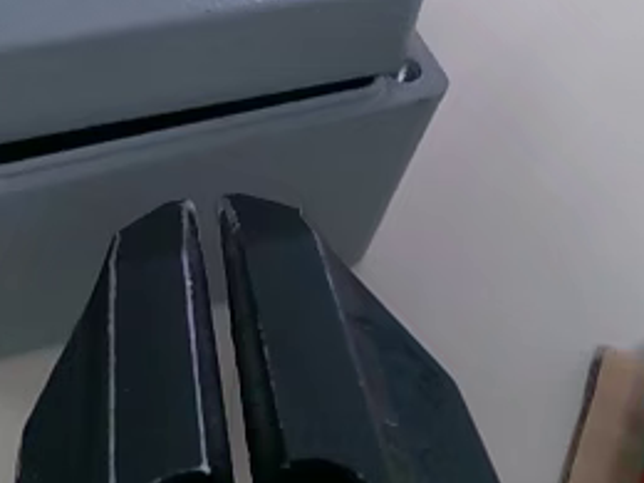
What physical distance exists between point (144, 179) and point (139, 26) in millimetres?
19

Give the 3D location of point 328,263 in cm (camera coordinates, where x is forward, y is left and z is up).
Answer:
(9.9, 0.0, -0.2)

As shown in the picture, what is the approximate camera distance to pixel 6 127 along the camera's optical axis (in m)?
0.095

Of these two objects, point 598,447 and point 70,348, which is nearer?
point 70,348

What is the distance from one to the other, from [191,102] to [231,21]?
1.0cm

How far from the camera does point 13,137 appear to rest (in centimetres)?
9.7

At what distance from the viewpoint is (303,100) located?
109mm

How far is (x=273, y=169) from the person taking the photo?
0.373 ft

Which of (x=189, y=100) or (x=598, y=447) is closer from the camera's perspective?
(x=189, y=100)

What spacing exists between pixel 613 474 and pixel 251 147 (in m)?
0.073

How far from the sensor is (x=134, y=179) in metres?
0.103

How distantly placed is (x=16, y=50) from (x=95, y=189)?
2.0 centimetres

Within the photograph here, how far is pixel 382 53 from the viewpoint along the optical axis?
0.358 ft

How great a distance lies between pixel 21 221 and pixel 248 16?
34 millimetres

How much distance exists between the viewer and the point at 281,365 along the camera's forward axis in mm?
79

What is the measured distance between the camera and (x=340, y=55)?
0.106 m

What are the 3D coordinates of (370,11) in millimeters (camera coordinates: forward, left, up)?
(103, -5, 24)

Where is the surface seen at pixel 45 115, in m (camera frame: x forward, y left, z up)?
(0.095, 0.028, 0.013)

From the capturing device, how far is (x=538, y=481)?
0.145 meters
